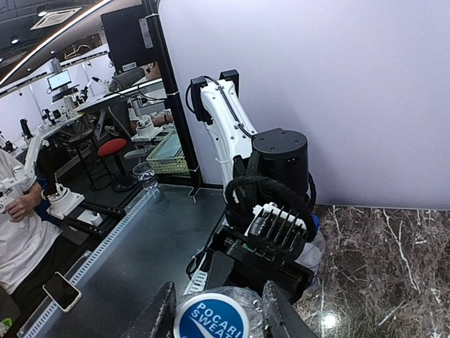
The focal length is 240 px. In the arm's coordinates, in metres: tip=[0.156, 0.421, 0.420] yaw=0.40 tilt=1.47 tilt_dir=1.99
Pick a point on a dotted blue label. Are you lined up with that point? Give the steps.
Dotted blue label: at (211, 318)
Where the gripper would land if lowered straight down: below the picture
Error right in the picture ≈ -0.002 m
Error up in the picture ≈ -0.014 m (as if seen from straight overhead; perspective puts the point's pixel above the landing spot)
Picture right, in the arm's axes = (cos(yaw), sin(yaw)) = (cos(0.40), sin(0.40)) = (0.921, 0.389)
Picture up, in the arm's axes = (-sin(yaw), cos(yaw)) = (-0.389, 0.921)
Move = error right · picture right + error up · picture up = -0.002 · (0.921, 0.389) + (-0.014) · (-0.389, 0.921) = (0.004, -0.014) m
New position = tip + move = (0.156, 0.421) + (0.004, -0.014) = (0.160, 0.407) m
Distance to move = √(0.004² + (-0.014)²) = 0.015 m
Lined up (within 0.02 m)? 0.015 < 0.02, so yes
